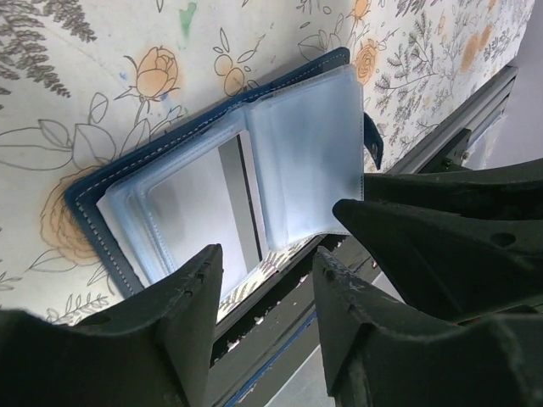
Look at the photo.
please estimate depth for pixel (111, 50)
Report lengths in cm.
I'd say 11.8 centimeters.
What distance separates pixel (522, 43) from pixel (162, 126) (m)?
Looks like 0.642 meters.
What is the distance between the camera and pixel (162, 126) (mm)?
144 millimeters, roughly.
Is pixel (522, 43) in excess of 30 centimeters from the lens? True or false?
true
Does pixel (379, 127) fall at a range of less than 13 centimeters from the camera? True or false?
false
